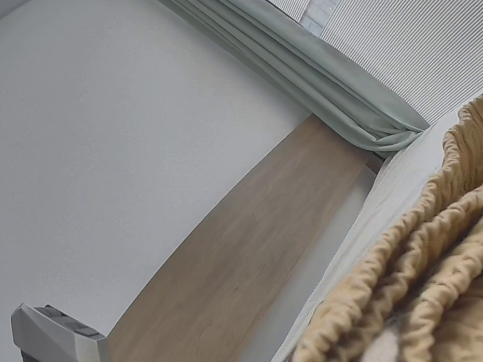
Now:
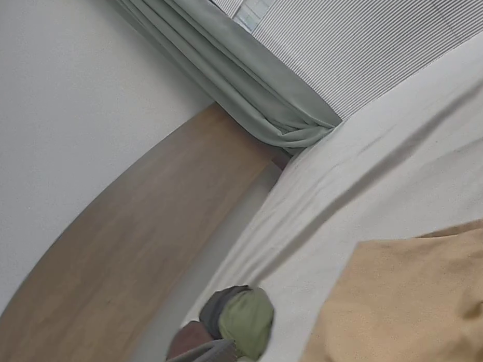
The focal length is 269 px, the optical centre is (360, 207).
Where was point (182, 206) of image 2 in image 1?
[295, 206]
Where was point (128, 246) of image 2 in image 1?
[252, 241]
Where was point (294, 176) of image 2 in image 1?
[392, 178]
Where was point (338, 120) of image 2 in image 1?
[426, 124]
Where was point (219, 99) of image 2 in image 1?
[316, 111]
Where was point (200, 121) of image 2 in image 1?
[302, 131]
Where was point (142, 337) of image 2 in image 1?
[265, 318]
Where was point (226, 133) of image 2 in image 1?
[326, 141]
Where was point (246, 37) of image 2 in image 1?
[337, 54]
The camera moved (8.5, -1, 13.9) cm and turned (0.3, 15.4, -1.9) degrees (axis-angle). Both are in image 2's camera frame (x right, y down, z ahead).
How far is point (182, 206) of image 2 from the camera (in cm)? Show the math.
Match in image 1: (295, 206)
Lens distortion: too large to triangulate
Estimated depth ≈ 87.3 cm
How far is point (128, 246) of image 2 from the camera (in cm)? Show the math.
Match in image 1: (252, 241)
Lens distortion: too large to triangulate
Estimated depth ≈ 69.1 cm
